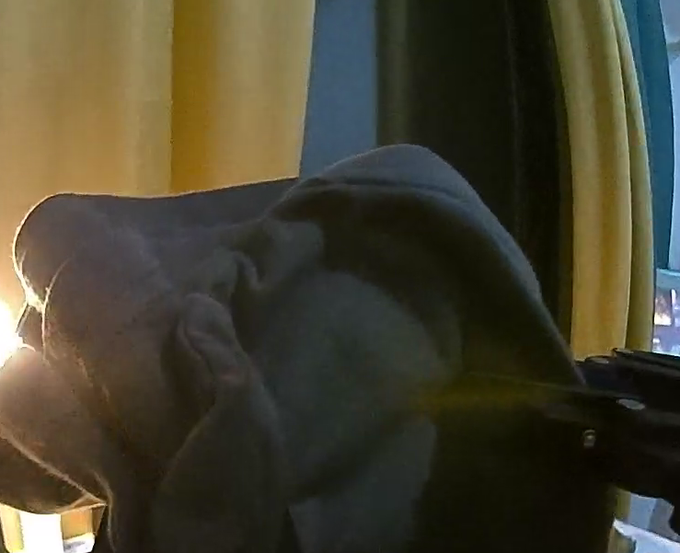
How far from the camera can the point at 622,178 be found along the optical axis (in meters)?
0.906

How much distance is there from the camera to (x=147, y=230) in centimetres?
12.3

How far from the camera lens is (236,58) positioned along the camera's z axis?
0.551m

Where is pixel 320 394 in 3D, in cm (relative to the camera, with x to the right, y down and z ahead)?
(-0.4, 2.6, 12.5)

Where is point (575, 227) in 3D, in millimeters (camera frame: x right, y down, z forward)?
(427, -99, 953)

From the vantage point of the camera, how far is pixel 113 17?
44.2 cm

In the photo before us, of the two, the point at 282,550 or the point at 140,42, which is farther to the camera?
the point at 140,42

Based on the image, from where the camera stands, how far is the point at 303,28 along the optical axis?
0.562m

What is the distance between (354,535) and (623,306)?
0.930m

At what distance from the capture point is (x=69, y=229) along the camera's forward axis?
0.113 meters

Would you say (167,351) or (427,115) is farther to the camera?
(427,115)

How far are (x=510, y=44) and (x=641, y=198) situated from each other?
0.464m

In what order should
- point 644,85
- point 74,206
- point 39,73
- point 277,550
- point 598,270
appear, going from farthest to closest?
point 644,85 > point 598,270 > point 39,73 > point 74,206 > point 277,550

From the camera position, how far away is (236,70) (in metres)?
0.553

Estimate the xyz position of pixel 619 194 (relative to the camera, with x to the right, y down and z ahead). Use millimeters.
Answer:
(501, -159, 908)

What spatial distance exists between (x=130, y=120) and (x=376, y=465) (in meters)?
0.426

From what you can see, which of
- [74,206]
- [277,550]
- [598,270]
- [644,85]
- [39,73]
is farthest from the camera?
[644,85]

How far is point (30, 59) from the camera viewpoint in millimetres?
420

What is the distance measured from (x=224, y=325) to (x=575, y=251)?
3.144 feet

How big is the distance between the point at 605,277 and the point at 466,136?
18.71 inches

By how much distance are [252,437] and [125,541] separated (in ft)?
0.090

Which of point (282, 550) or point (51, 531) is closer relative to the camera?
point (282, 550)

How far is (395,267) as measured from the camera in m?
0.144
